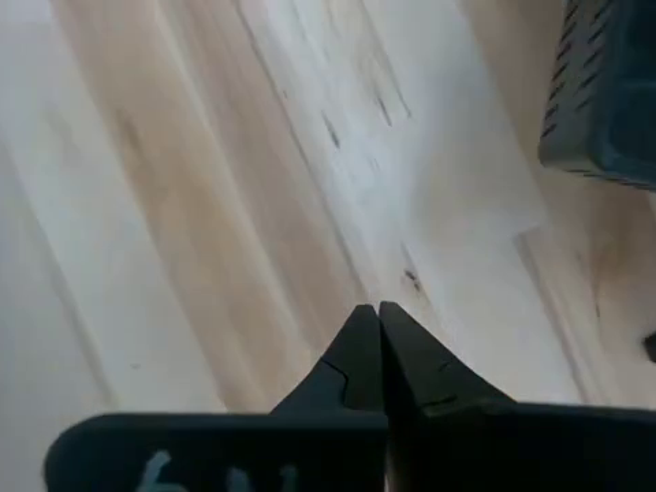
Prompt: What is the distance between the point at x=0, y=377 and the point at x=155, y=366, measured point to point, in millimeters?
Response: 67

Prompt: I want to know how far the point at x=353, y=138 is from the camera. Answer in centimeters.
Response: 20.5

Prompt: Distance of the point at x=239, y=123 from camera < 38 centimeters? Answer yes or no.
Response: yes

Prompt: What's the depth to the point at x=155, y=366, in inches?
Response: 7.8

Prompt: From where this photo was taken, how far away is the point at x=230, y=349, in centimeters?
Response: 20.0

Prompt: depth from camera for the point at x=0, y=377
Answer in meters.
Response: 0.193

